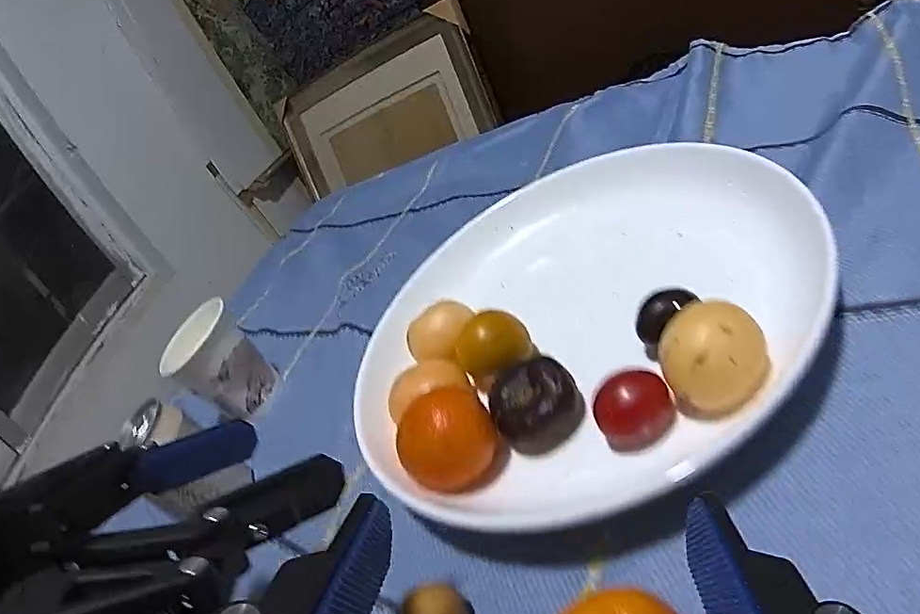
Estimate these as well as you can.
Query: In normalised coordinates running from -1 at the left edge to +1 at the right edge, is the red tomato @ (633, 400)'s horizontal coordinate negative or positive?
Result: positive
Query: Assuming grippers parked at each side edge of the image and the closer one picks things up, will the left gripper pick up the red tomato @ (633, 400)?
Result: no
